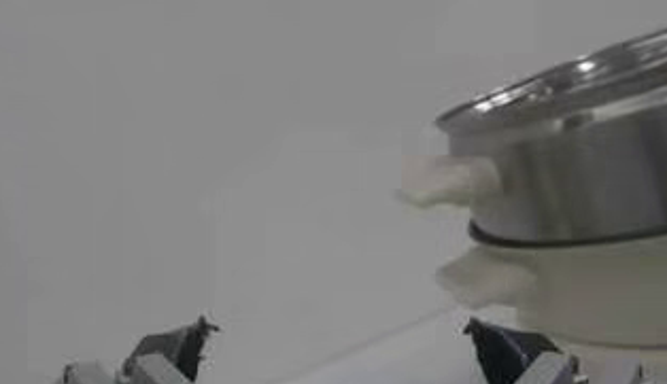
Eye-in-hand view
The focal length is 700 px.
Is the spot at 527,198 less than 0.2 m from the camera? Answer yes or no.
no
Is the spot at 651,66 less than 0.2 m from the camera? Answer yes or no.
no
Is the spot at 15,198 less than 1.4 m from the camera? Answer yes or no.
yes
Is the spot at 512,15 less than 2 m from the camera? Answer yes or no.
yes
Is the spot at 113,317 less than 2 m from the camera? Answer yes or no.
yes
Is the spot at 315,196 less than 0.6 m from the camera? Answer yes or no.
no
